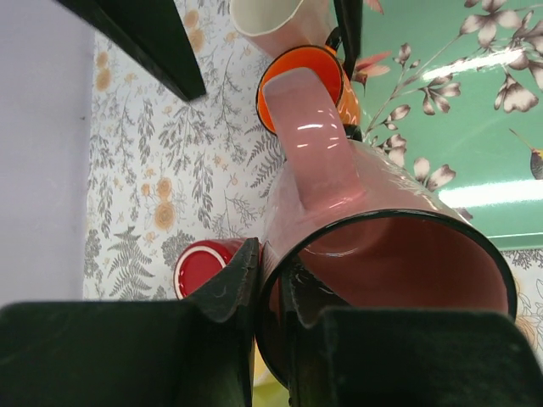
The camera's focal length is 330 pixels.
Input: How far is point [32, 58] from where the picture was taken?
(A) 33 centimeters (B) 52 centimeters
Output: B
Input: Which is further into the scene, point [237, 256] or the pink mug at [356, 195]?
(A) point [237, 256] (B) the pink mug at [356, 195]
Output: A
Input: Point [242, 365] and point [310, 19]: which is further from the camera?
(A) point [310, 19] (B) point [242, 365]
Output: A
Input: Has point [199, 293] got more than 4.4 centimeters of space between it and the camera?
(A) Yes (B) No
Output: A
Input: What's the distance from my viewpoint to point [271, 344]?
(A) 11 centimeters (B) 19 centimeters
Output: A
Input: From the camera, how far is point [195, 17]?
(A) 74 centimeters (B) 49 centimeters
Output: B
